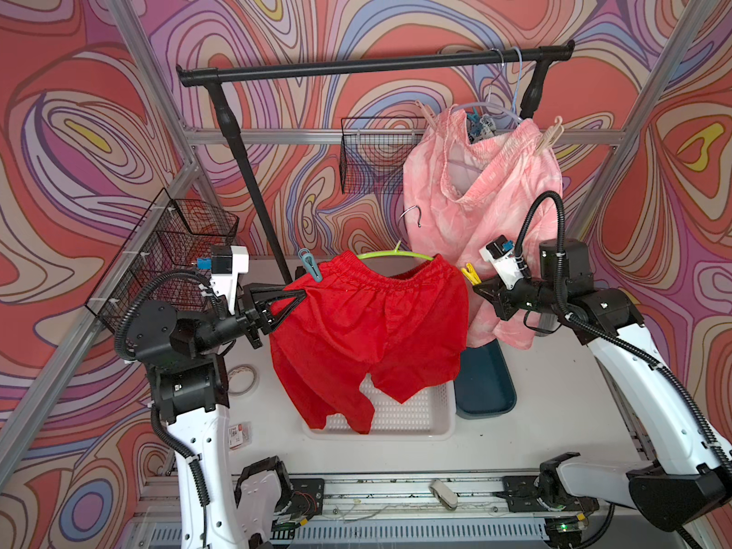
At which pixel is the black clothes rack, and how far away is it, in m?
(540, 56), 0.584 m
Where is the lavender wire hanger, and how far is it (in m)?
(503, 52), 0.571 m
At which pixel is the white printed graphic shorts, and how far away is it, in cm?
(484, 128), 75.7 cm
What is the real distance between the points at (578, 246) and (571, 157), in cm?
63.7
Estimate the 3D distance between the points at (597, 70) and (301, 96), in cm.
72.5
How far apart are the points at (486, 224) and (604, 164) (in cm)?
62.7
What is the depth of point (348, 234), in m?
1.186
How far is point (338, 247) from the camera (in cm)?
122.8
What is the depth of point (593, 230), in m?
1.086
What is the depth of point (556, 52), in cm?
58.5
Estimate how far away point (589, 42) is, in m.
0.773
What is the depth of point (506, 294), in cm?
60.8
